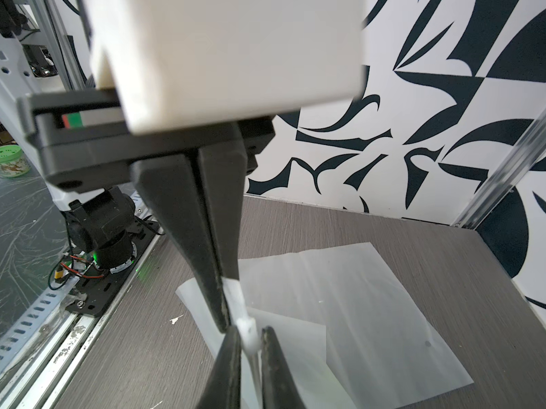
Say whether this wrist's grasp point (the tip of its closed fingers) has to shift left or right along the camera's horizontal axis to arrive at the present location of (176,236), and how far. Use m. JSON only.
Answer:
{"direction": "left", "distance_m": 0.035}

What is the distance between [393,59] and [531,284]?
48.0cm

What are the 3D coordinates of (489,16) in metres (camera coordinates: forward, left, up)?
(0.407, -0.357, 0.290)

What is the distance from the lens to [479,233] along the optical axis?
59.6 cm

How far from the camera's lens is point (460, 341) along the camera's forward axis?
0.378 meters

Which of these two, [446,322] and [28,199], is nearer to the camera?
[446,322]

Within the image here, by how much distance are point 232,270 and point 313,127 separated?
1.630ft

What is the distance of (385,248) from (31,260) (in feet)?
2.266

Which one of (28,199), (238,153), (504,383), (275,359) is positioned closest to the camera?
(275,359)

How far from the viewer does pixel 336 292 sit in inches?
16.26

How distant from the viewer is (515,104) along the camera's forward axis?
0.476 metres

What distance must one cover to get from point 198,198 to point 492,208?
28.59 inches

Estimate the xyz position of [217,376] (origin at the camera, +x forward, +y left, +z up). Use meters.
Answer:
(0.065, 0.016, -0.046)

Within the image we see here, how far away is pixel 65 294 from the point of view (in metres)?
0.357

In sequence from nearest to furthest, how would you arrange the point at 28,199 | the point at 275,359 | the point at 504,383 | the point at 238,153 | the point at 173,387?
the point at 275,359 → the point at 238,153 → the point at 173,387 → the point at 504,383 → the point at 28,199

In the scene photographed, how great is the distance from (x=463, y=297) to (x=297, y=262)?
30.2cm

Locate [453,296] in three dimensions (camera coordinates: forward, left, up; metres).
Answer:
(0.437, -0.326, -0.156)

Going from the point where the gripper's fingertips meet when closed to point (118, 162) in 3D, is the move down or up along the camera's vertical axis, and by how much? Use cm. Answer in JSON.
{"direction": "up", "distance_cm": 6.6}

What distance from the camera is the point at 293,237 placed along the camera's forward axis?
50.5 centimetres

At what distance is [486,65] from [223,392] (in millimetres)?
623

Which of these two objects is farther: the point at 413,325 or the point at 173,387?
the point at 413,325

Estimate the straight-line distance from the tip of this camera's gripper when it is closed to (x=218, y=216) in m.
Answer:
0.050

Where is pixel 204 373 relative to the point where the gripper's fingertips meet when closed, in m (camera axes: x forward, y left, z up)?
(0.213, 0.089, -0.165)

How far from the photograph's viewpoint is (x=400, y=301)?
0.414 metres

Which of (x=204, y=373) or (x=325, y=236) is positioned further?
(x=325, y=236)

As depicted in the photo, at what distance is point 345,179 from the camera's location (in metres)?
0.614

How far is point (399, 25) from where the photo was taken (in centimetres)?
42.4
